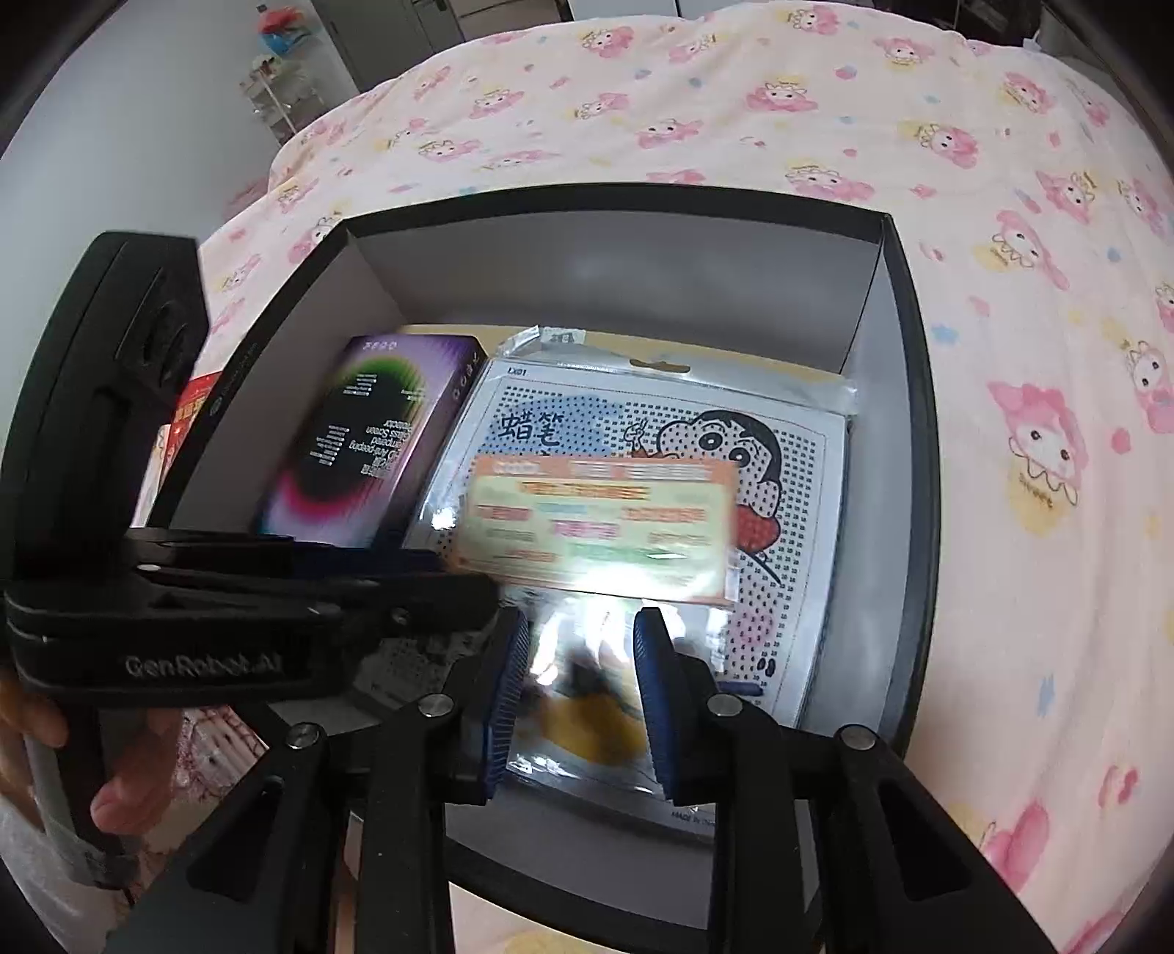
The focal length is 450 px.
How far away does the purple screen-protector box near (367, 441) sit from the point where this was shot? No need to be exact. Spell it out.
=> twenty-one centimetres
What gripper opening do I need for the orange sticker pack? No need to be exact. Spell it out.
=> five centimetres
how far the bagged cartoon bead sheet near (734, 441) from the orange sticker pack near (599, 525)
No need to be exact. Spell it out.
=> six centimetres
So which is further, the black open box near (910, 456) or the bagged cartoon bead sheet?
=> the bagged cartoon bead sheet
Camera-to-orange sticker pack range? No need to be exact. Spell it out.
=> sixteen centimetres
